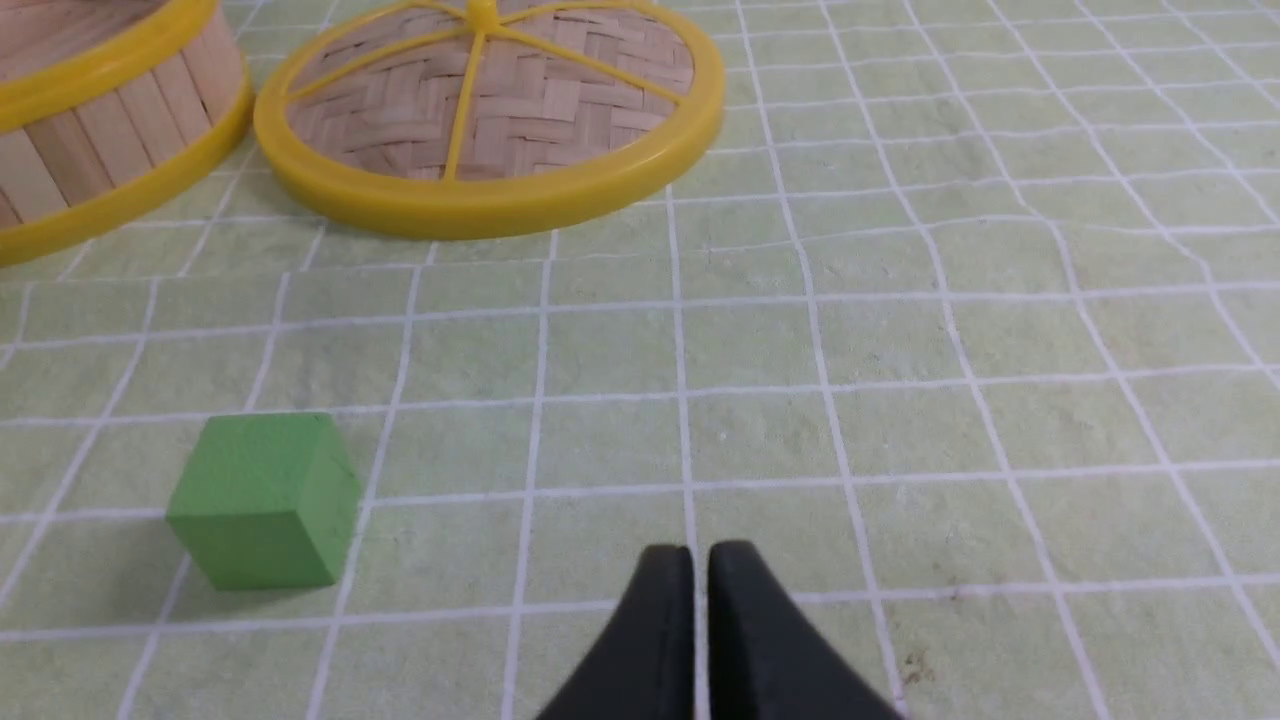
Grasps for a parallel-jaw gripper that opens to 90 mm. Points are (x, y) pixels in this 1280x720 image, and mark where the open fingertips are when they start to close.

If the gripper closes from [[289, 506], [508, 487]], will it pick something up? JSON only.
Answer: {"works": false, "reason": "finger_hits_object"}

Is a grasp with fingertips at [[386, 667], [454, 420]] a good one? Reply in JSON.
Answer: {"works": false, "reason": "misses"}

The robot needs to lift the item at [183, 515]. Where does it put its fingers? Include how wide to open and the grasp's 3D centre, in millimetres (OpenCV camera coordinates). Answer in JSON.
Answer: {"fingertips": [[148, 518], [426, 496]], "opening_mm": 78, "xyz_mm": [-107, 38, 262]}

